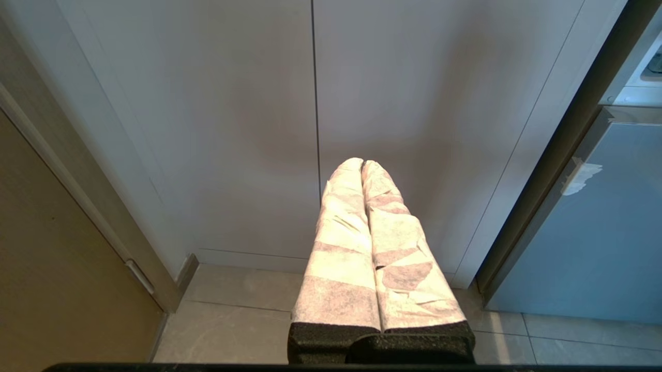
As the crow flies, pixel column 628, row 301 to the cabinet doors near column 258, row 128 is 121 cm.
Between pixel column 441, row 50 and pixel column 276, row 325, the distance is 98 cm.
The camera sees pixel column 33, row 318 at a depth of 62 cm.
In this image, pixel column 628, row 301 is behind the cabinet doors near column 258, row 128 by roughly 20 cm.
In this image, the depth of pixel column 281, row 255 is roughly 123 cm.
